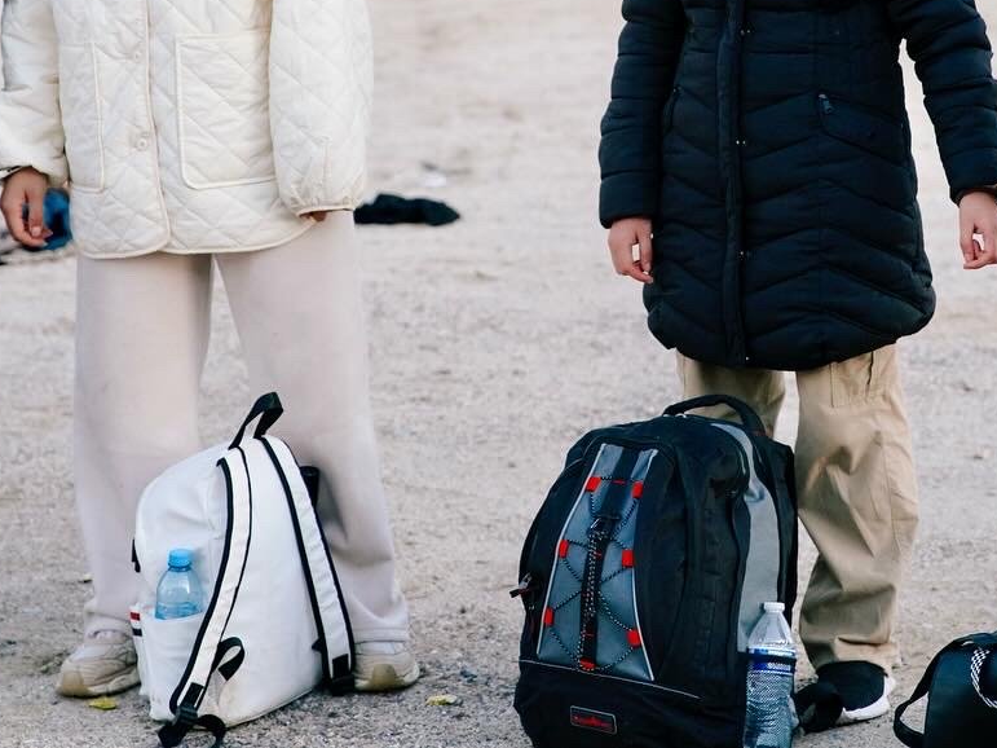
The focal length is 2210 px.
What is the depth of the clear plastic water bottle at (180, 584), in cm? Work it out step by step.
Opposite edges: (180, 547), (180, 618)
Actual size: about 13.3 cm
Size in pixels = 618 - 547 = 71 px
Depth = focal length * actual size / size in pixels = 2210 * 13.3 / 71 = 414.0 cm
